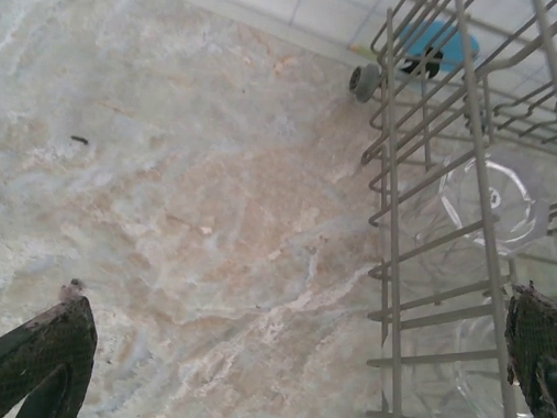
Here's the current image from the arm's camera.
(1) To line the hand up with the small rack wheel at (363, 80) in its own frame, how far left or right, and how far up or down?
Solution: Right 2.2 inches / down 1.3 inches
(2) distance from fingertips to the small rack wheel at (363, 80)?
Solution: Approx. 12.5 inches
